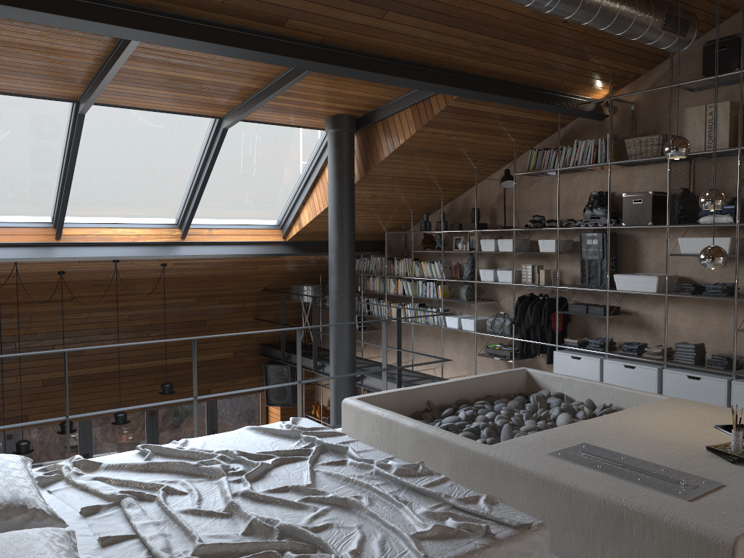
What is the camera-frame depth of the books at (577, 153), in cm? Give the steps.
Edges: (579, 140), (574, 166)
Actual span parallel to the image plane: about 26.1 cm
Span in pixels = sqrt((579 - 574)^2 + (166 - 140)^2) = 26 px
Focal length: about 640 px
Depth = focal length * actual span / span in pixels = 640 * 26.1 / 26 = 642.5 cm
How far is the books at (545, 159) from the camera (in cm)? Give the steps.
Edges: (545, 148), (545, 170)
Actual span parallel to the image plane: about 22.5 cm
Span in pixels = 170 - 148 = 22 px
Depth = focal length * actual span / span in pixels = 640 * 22.5 / 22 = 654.5 cm
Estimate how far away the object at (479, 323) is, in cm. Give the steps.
Edges: (461, 323), (486, 324)
Actual span parallel to the image plane: about 29.4 cm
Span in pixels = sqrt((486 - 461)^2 + (324 - 323)^2) = 25 px
Depth = focal length * actual span / span in pixels = 640 * 29.4 / 25 = 752.6 cm
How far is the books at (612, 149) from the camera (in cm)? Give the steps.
Edges: (610, 133), (615, 161)
Actual span parallel to the image plane: about 26.2 cm
Span in pixels = sqrt((615 - 610)^2 + (161 - 133)^2) = 28 px
Depth = focal length * actual span / span in pixels = 640 * 26.2 / 28 = 598.9 cm
